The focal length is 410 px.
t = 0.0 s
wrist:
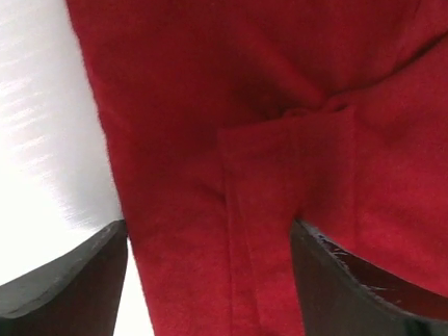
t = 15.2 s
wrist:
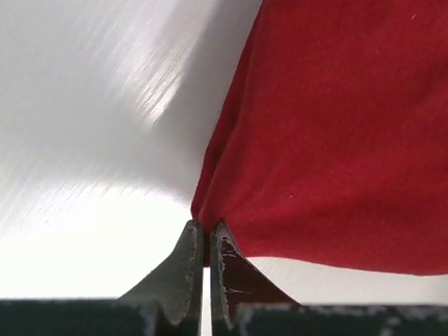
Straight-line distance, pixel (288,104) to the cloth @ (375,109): 42 mm.
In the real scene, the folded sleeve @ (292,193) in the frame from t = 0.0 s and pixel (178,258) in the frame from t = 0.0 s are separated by 51 mm, point to point.
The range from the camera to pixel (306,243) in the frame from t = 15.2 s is 192 mm.
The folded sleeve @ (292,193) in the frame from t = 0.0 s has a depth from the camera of 153 mm.
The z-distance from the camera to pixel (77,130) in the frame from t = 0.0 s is 133 mm.
